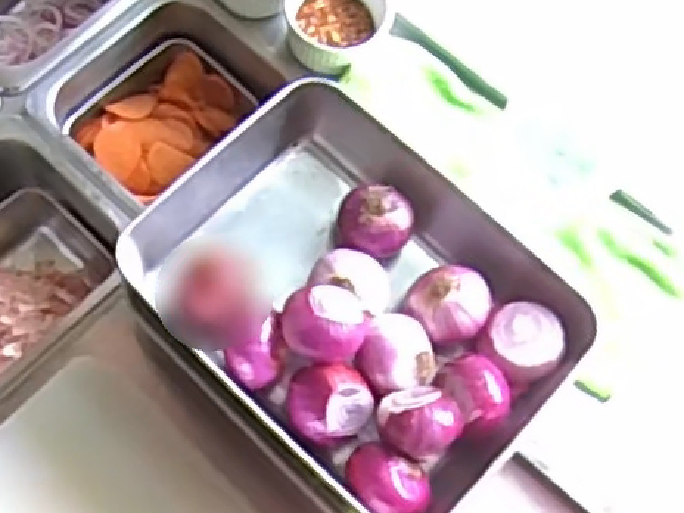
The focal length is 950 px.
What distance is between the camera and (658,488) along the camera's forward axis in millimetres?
1378

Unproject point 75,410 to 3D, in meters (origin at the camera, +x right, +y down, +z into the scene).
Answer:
(-0.171, 0.100, 0.603)

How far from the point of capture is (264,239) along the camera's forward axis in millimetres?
665

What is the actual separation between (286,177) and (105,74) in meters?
0.191

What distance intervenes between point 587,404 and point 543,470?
0.428 feet

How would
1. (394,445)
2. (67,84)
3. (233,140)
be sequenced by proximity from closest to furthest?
(394,445) < (233,140) < (67,84)

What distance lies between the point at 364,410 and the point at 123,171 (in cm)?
28.8

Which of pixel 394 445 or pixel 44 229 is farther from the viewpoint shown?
pixel 44 229

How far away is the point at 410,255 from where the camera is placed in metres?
0.661

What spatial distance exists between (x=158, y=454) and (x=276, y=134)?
223 millimetres

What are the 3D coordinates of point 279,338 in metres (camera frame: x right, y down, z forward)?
(-0.037, 0.048, 0.564)

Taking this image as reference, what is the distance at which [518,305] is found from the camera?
60.3cm

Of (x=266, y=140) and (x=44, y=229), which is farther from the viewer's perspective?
(x=44, y=229)

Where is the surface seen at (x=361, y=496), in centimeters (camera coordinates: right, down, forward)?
(1.0, 13.3, 54.0)

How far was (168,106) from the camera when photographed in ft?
2.466

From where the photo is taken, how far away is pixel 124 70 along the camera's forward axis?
75.5 cm

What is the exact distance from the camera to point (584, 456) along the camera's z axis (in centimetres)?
142.8

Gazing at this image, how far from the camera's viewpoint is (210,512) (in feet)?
1.956

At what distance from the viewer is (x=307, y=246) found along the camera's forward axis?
0.668 m

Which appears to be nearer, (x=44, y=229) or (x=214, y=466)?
(x=214, y=466)

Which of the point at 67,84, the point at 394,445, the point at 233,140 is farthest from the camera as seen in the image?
the point at 67,84

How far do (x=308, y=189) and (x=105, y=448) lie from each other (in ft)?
0.723

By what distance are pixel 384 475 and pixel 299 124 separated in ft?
0.788
